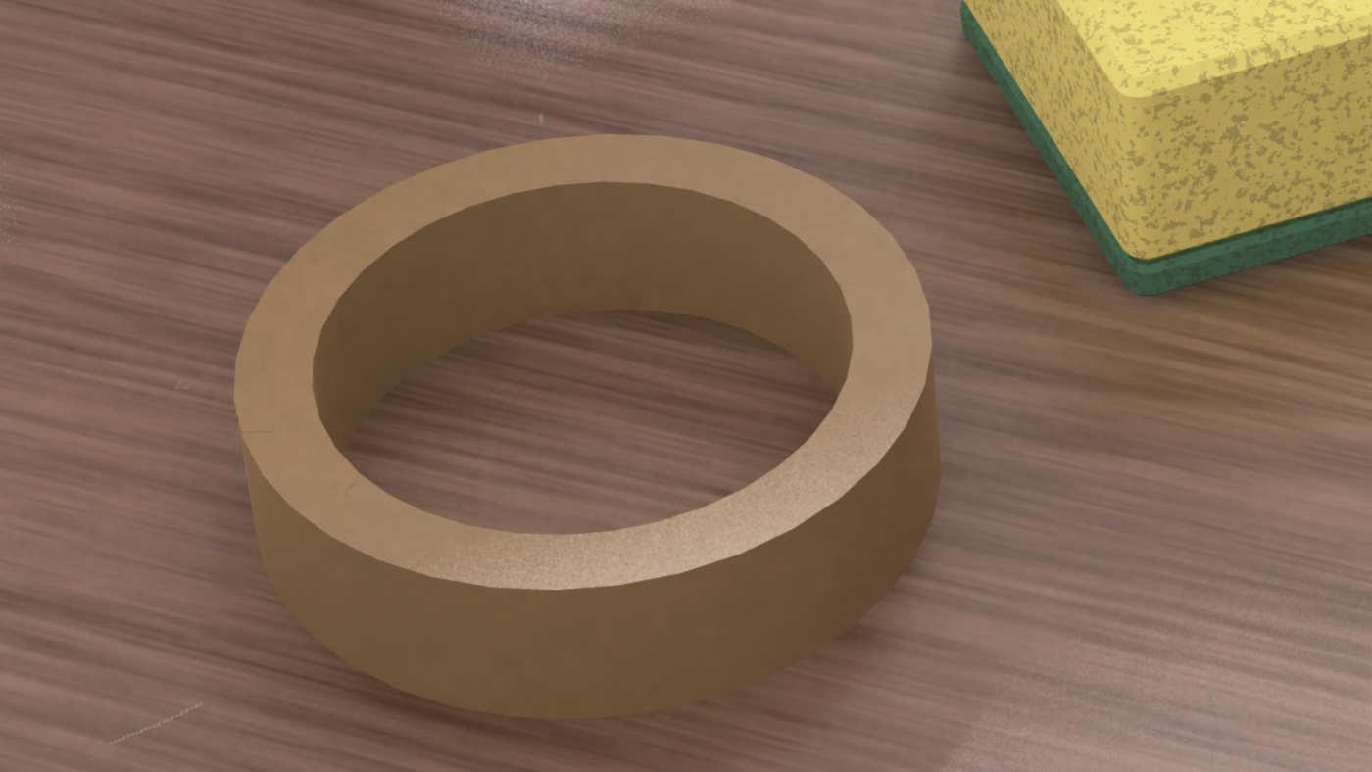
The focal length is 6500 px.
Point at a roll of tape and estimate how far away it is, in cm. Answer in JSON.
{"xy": [621, 587], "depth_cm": 87.2}
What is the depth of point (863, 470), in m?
0.885
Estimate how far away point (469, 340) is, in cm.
95.0
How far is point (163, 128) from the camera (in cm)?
99.5
